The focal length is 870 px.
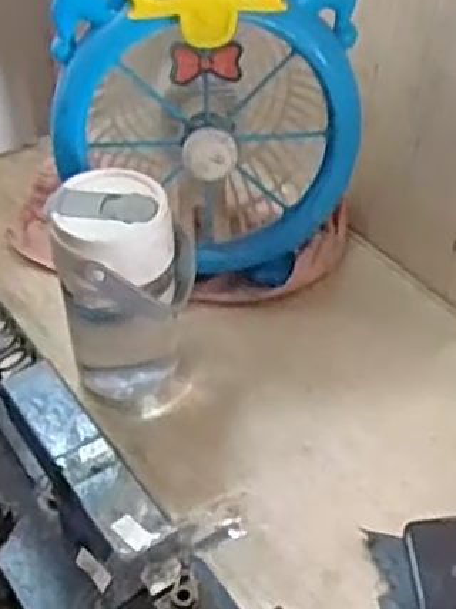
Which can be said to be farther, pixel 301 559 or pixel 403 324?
pixel 403 324

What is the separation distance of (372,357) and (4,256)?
13.18 inches

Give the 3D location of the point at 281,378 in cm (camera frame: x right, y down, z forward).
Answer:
(4.1, 5.7, 66.3)

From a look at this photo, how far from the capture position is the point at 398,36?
66.9 centimetres

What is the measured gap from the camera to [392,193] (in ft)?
2.441

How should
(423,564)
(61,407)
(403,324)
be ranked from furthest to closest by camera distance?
(403,324) → (423,564) → (61,407)

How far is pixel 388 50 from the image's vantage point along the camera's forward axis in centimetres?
68.5

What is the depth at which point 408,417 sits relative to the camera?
2.079 ft

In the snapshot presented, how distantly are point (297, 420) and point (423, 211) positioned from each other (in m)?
0.210

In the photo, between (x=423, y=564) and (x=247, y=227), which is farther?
(x=247, y=227)

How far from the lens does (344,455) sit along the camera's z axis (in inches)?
23.88

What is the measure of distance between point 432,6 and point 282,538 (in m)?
0.382

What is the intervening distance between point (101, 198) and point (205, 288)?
0.178m

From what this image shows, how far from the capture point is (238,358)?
2.222 feet

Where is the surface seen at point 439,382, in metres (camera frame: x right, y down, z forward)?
(0.159, 0.060, 0.662)

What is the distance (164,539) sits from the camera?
377 millimetres

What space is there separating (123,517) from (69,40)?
1.205 feet

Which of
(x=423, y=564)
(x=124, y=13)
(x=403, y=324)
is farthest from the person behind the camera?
(x=403, y=324)

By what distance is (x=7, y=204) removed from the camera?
0.819 m

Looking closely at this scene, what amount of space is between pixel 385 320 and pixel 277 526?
0.224 metres

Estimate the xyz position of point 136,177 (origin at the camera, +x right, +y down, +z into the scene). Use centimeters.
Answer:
(-6.2, -8.4, 58.2)

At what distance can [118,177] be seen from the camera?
580mm

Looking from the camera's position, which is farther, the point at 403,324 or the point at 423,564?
the point at 403,324
